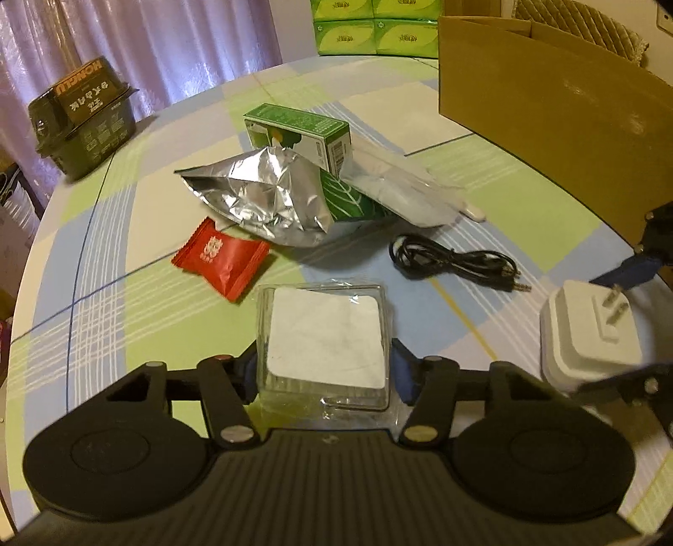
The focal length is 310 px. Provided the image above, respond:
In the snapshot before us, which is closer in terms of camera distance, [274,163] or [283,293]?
[283,293]

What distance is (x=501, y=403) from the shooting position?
6.7 centimetres

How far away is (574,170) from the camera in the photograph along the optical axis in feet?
0.678

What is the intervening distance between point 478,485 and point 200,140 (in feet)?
1.439

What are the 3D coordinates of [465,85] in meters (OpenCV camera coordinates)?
(0.144, -0.195, 0.272)

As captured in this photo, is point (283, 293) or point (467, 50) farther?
point (467, 50)

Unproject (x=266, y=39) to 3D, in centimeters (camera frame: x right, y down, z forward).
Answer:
(-28.7, -103.2, 111.8)

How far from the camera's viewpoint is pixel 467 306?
179mm

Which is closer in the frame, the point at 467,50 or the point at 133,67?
the point at 467,50

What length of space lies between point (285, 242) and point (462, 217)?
0.442 feet

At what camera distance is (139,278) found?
232 mm

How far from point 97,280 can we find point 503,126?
0.427m

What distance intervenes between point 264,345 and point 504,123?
0.298 meters

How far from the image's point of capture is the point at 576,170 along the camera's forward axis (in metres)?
0.205

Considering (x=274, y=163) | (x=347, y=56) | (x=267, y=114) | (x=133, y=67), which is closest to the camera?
(x=274, y=163)

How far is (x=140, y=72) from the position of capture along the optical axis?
96.7cm

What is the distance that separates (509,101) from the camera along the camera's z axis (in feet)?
0.768

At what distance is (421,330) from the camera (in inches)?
6.87

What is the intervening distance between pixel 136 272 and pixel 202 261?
83 mm

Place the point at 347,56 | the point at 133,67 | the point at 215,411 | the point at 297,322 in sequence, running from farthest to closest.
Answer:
1. the point at 133,67
2. the point at 347,56
3. the point at 297,322
4. the point at 215,411

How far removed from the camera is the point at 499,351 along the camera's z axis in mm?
157

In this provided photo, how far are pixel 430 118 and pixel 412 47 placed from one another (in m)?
0.288

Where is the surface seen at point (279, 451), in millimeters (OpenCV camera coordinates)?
(-10, 36, 53)
